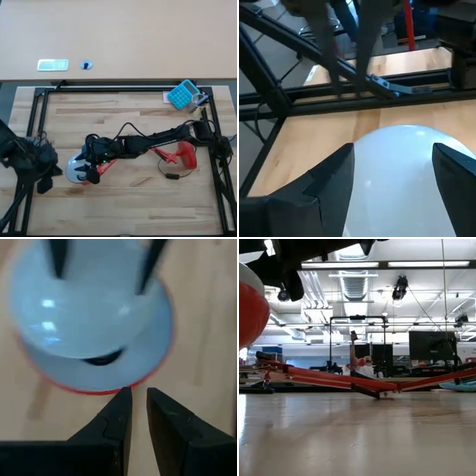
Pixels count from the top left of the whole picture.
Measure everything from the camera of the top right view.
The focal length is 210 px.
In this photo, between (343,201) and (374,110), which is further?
(374,110)

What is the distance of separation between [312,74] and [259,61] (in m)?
0.19

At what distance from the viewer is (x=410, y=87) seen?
1.247 ft

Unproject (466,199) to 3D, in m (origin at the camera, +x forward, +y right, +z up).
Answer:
(0.072, 0.039, -0.029)

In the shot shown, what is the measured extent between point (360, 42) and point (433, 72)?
0.983ft

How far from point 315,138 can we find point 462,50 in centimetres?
28.4

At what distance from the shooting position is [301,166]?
1.179 feet

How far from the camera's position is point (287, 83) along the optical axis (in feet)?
1.72

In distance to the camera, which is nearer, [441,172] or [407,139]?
[441,172]

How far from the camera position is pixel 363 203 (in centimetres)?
11.4

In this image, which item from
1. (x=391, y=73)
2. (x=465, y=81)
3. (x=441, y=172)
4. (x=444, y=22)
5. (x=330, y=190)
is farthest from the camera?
(x=391, y=73)

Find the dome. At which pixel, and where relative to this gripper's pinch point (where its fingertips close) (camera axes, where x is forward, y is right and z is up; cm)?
(401, 177), offset (0.9, 0.2, -1.4)

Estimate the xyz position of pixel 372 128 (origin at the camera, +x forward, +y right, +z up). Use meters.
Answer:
(0.373, 0.027, -0.018)

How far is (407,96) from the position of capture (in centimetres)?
37.6

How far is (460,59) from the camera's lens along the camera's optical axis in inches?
12.62

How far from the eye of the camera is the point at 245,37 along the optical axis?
33.9cm

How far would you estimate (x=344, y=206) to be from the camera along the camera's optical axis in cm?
8.7

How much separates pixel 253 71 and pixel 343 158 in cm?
34.6
